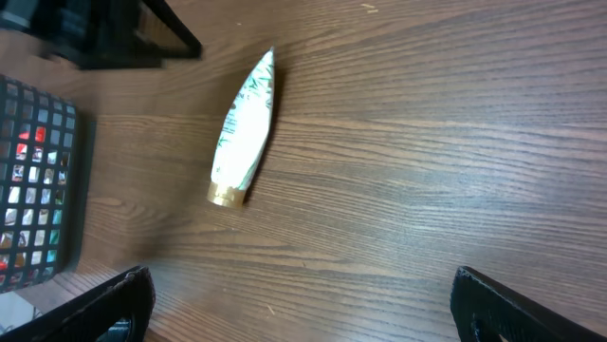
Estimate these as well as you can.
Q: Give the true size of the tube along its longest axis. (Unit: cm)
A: 21.5
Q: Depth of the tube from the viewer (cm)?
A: 39.8
